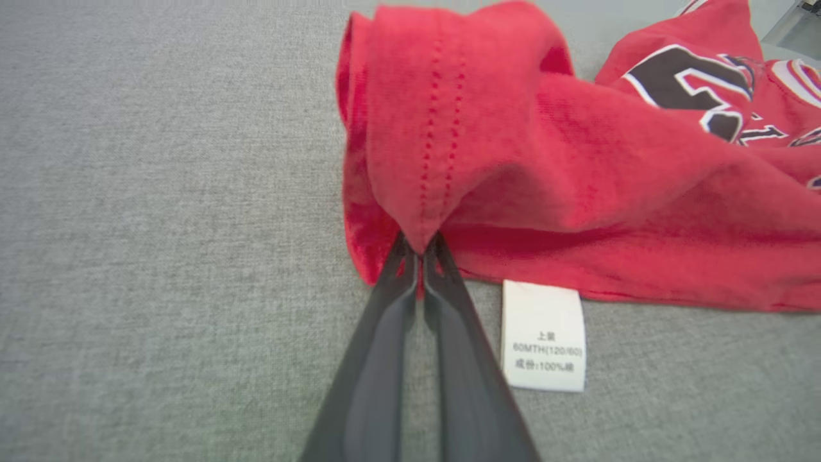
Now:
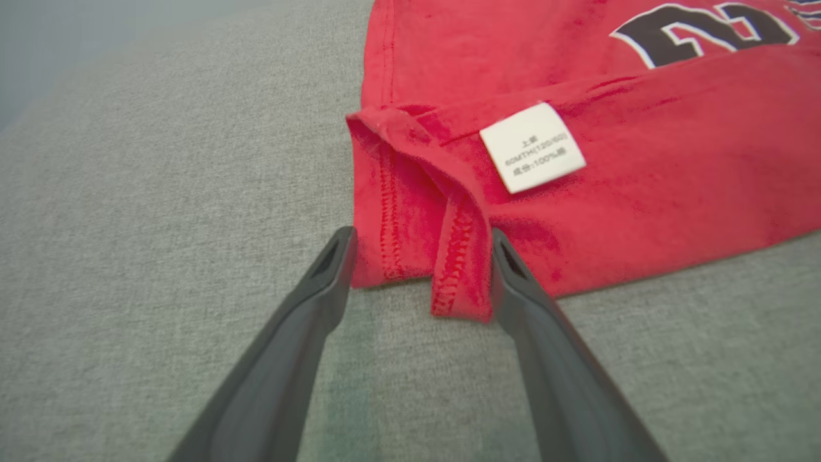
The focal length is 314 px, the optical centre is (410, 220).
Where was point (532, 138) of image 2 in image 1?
moved
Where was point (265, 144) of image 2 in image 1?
[214, 147]
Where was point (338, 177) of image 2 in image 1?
[303, 200]
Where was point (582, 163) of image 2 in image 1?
moved
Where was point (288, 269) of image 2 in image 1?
[234, 307]
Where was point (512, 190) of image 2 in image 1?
moved
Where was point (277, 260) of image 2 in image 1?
[220, 295]
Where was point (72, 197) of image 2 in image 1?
out of view
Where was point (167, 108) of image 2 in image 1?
[85, 79]
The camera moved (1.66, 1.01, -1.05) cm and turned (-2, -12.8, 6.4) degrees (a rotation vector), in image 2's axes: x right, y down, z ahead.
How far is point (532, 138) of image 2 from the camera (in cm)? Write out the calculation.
Match in image 1: it moved, so can't triangulate
Depth ~ 10.6 cm
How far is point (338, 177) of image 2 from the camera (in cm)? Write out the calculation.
Match in image 1: (303, 200)
Lens distortion: small
With the camera's turn undone = (303, 200) rotated by (2, 12.8, -6.4) degrees = (375, 198)
Shift in x = 375 - 338 = 37 px
Pixels from centre = 375 - 410 = -35 px
Depth = (focal length * move right - pixels from centre * move ahead) / shift = (314 * 1.66 - (-35) * (-1.05)) / 37 = (521.24 - 36.75) / 37 = 484.49 / 37 = 13.1 cm
